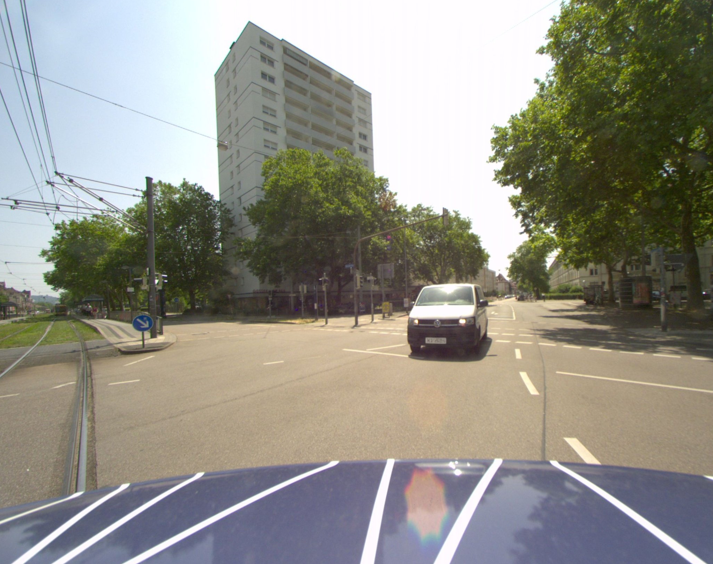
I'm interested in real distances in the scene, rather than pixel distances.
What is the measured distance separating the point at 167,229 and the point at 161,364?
49727mm

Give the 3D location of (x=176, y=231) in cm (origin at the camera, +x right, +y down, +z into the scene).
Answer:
(-2734, -756, 5329)

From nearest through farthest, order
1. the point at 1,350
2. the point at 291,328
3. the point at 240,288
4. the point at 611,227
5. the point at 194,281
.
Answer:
1. the point at 1,350
2. the point at 291,328
3. the point at 611,227
4. the point at 194,281
5. the point at 240,288

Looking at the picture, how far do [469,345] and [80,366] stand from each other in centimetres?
1148

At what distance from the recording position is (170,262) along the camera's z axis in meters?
49.8

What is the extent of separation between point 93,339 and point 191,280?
38.1 meters

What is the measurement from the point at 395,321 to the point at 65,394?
56.6 feet

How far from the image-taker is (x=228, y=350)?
11.8 meters

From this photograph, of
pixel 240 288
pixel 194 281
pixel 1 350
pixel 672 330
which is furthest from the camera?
pixel 240 288

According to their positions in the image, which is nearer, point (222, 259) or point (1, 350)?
point (1, 350)

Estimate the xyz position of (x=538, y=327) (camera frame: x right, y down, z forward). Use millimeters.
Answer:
(9656, 2415, 15661)

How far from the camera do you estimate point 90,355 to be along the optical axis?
12559mm

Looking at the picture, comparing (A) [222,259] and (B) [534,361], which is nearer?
(B) [534,361]

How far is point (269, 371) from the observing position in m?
7.91

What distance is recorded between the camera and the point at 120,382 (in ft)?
25.5

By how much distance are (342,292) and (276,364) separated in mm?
51337

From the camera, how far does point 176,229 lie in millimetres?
51124

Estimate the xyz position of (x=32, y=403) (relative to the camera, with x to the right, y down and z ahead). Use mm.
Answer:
(-5877, 2242, 6438)

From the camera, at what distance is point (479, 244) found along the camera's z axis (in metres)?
52.1

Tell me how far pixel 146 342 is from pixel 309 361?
1094cm

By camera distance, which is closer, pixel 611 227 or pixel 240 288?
pixel 611 227

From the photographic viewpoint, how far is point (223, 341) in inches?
595

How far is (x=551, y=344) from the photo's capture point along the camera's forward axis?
10230 millimetres
